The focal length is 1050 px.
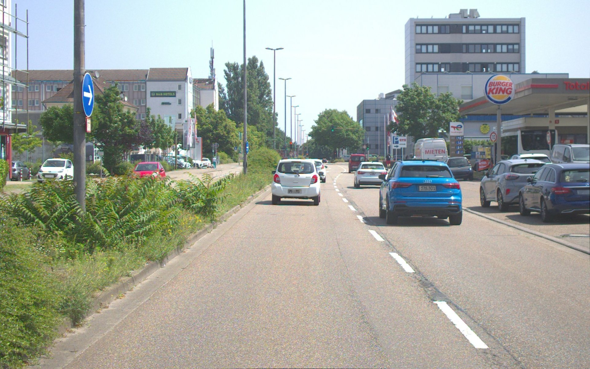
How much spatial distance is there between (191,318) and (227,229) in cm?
1254

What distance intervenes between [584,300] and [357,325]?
11.5 feet

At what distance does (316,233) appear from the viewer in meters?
22.3

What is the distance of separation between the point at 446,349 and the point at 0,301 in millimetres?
3971

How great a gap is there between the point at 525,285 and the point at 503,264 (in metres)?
2.70

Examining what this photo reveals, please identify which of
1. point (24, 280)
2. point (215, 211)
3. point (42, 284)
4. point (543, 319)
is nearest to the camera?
point (24, 280)

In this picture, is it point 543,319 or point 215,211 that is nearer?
point 543,319

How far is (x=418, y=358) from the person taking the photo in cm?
842

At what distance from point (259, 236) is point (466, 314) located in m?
10.6

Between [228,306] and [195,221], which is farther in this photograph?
[195,221]

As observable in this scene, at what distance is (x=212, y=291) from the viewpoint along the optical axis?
12547 mm

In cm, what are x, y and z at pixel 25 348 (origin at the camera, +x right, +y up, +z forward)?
(-189, -118, 744)

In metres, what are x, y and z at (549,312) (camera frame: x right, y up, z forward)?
(2.73, -1.39, 11.19)

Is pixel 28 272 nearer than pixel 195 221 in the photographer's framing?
Yes

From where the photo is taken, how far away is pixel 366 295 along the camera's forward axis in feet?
41.0

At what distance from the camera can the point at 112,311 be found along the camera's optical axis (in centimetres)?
1064

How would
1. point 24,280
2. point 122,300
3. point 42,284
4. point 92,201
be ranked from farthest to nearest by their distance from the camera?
point 92,201 → point 122,300 → point 42,284 → point 24,280

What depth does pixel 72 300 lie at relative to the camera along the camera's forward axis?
8.58m

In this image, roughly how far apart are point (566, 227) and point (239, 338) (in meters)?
16.8

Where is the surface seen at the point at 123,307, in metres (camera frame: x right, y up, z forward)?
(-1.78, -1.32, 11.03)

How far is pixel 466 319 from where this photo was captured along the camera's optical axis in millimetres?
10632

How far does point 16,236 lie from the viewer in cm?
733

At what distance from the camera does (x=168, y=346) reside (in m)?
8.89
